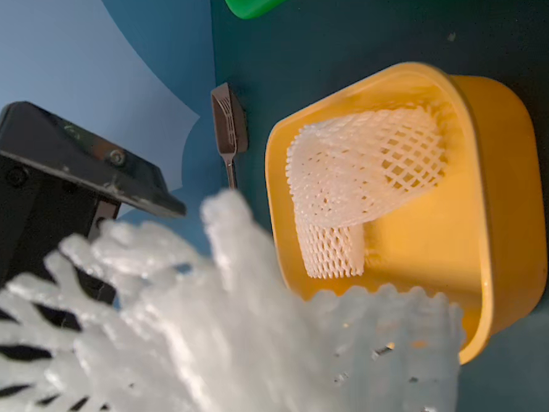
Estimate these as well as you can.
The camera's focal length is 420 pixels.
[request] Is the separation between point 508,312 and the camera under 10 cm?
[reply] No.
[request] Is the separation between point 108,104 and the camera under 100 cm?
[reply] Yes.
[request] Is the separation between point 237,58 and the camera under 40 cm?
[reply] No.
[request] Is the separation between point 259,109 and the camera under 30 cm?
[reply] No.
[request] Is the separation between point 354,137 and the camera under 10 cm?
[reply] No.
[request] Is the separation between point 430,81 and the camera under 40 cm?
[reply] Yes.
